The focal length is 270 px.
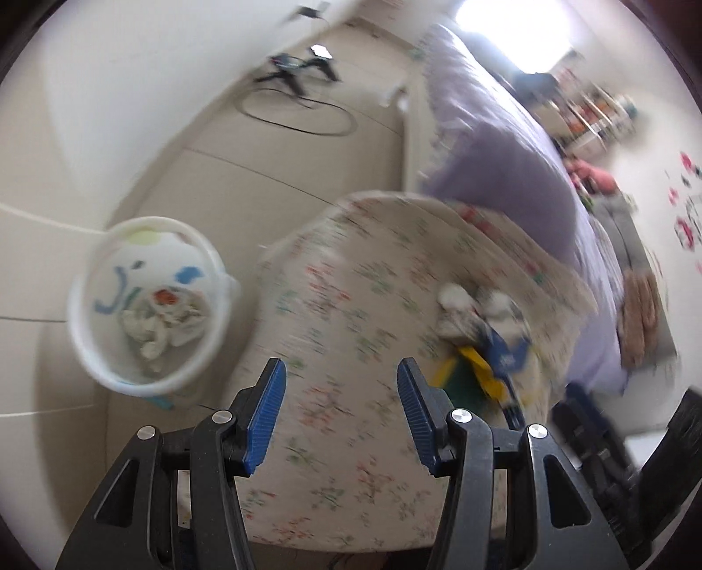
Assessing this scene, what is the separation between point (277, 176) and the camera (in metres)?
0.694

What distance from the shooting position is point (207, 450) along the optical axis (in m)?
0.059

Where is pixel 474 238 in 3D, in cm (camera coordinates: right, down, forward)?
(17.2, -7.5, 31.7)

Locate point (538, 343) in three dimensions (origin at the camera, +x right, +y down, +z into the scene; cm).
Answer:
(34.6, 8.6, 38.3)

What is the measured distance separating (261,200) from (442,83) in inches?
26.25

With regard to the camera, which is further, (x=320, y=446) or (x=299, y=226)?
(x=299, y=226)

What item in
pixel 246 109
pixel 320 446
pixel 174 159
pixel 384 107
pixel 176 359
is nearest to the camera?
pixel 320 446

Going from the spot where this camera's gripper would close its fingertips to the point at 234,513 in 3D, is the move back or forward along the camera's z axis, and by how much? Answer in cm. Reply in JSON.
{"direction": "back", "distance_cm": 8.6}

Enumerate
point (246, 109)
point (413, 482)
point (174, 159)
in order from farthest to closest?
1. point (246, 109)
2. point (174, 159)
3. point (413, 482)

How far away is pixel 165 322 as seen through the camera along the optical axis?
13.00 inches

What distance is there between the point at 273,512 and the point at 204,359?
16.4 centimetres

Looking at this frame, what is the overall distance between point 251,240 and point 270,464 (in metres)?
0.515

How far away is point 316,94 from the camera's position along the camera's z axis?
894 millimetres

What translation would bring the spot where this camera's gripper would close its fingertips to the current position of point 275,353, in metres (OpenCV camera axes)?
(-0.064, 0.019, 0.112)

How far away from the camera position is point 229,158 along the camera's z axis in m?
0.638

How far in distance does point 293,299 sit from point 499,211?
0.918ft

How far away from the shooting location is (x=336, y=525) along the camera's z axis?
0.687 feet

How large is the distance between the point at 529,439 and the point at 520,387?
35.8cm

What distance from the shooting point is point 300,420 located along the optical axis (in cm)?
23.4

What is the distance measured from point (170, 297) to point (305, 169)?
1.860ft

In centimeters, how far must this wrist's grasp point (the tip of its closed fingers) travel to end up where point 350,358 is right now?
14.9

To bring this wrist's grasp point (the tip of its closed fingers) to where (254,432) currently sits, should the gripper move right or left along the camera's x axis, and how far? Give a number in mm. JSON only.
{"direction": "left", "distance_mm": 28}

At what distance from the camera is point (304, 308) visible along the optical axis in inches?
10.54

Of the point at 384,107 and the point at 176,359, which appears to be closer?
the point at 176,359

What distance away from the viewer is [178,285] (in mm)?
362

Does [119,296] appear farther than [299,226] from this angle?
No

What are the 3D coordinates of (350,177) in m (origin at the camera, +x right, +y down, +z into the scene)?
(0.022, -0.382, 0.815)
